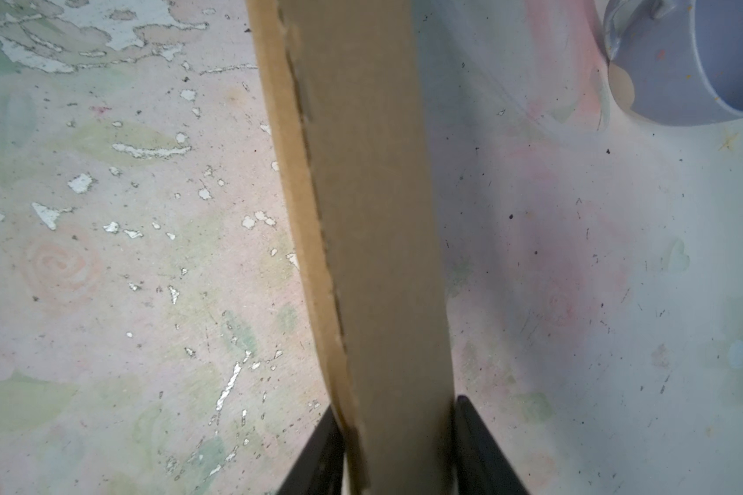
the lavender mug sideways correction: right 0.280 meters
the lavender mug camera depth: 0.252 meters
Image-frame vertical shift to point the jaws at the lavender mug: up
